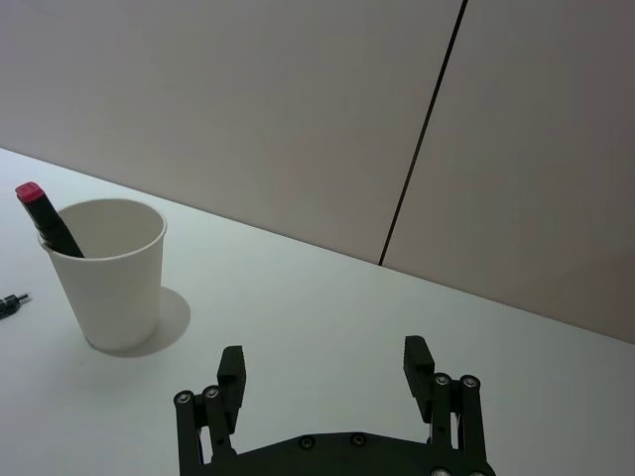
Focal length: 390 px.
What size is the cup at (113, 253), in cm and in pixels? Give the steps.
Real span ≈ 13.0 cm
Opposite edges: (88, 201), (151, 334)
Span in pixels = sqrt((151 - 88)^2 + (334 - 201)^2) = 147 px
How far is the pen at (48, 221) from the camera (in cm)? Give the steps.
Real span ≈ 5.7 cm
Opposite edges: (25, 183), (68, 255)
Span in pixels = sqrt((68 - 25)^2 + (255 - 183)^2) = 84 px
Distance from the camera = focal length * real span / span in pixels = 390 * 5.7 / 84 = 26.5 cm
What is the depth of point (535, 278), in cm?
45.5
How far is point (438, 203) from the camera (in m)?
0.445
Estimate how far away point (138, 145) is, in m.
0.526
